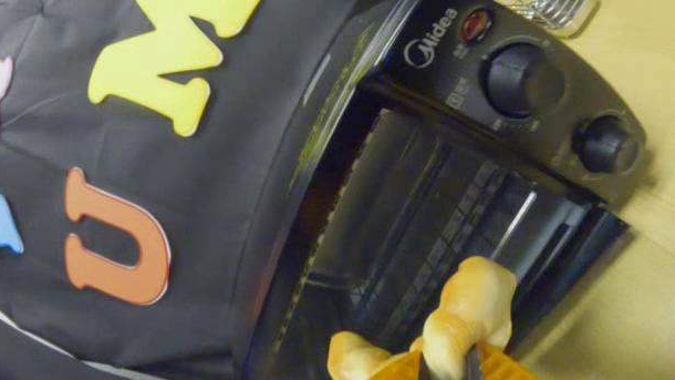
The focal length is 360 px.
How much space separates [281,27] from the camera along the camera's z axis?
0.591m

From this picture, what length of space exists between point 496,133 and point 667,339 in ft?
0.595

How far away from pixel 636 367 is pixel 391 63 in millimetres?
244

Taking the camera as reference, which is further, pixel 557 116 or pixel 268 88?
pixel 268 88

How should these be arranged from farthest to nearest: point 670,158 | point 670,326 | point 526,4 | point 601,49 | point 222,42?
point 222,42, point 526,4, point 601,49, point 670,158, point 670,326

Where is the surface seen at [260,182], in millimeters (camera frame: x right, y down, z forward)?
(-155, -18, 692)

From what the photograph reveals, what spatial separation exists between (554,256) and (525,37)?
6.14 inches

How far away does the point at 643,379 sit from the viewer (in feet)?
0.410

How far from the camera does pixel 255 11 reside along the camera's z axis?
57.9 centimetres

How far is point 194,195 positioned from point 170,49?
0.336 metres

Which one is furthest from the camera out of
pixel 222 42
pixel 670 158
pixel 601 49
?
pixel 222 42

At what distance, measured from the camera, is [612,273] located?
18.1 centimetres

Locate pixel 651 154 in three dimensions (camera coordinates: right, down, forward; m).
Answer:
(0.219, -0.035, 0.178)

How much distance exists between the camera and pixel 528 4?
29.3cm

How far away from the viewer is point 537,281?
202 millimetres

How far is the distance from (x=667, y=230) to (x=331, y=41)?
23.86 inches

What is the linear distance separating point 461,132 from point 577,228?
0.117m

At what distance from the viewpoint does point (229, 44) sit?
60.2cm

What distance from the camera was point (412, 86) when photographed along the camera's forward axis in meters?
0.130

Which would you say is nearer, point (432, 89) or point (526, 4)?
point (432, 89)

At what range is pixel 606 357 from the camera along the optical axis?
0.521 ft

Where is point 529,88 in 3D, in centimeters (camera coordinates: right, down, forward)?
(7.9, -5.2, 13.0)
